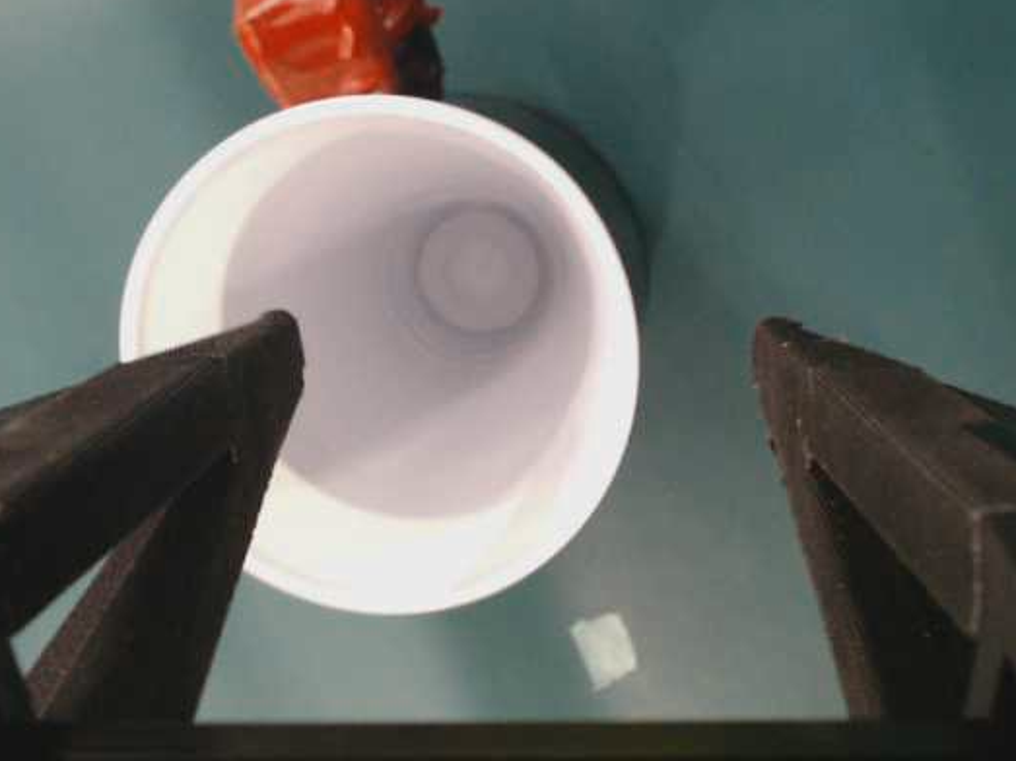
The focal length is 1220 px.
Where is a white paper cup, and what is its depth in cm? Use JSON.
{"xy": [449, 274], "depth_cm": 26.9}
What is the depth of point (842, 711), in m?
0.281
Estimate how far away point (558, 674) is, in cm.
28.9
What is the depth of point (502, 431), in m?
0.231
